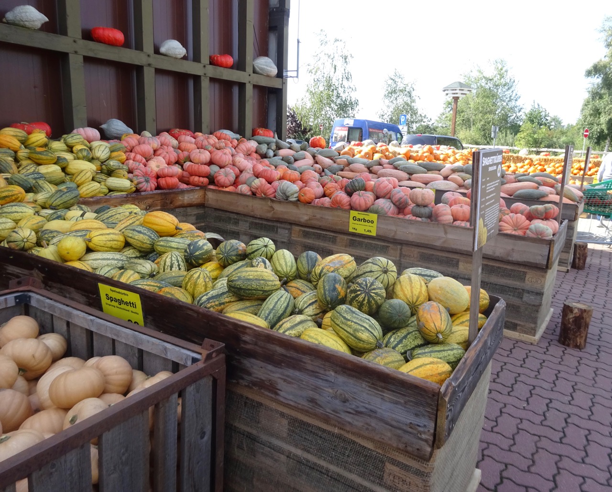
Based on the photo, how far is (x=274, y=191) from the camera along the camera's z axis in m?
5.56

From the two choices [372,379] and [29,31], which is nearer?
[372,379]

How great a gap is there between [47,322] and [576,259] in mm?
8088

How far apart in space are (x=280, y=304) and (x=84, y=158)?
13.5 feet

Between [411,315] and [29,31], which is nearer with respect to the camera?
[411,315]

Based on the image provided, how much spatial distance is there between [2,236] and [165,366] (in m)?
2.25

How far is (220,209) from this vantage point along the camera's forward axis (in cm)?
572

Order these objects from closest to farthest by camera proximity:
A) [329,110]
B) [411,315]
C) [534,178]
[411,315], [534,178], [329,110]

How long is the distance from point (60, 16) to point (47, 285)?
15.9 ft

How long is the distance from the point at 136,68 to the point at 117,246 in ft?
16.4

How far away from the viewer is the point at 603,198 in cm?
899

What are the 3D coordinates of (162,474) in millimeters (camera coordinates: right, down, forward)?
(-470, 748, 1422)

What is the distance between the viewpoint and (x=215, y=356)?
1624mm

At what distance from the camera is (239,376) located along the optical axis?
175cm

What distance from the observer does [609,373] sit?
3.99m

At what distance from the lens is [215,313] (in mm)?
1799

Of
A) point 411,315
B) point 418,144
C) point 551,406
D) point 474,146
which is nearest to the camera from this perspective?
point 411,315

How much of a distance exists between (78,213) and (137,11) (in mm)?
4434

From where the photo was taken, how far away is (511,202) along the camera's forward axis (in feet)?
19.4

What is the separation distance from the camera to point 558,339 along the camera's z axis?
15.1 ft

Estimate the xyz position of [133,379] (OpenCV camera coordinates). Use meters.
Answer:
(-0.70, 0.54, 1.75)

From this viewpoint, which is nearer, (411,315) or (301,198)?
(411,315)

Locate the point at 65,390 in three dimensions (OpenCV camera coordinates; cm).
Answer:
(-87, 52, 156)
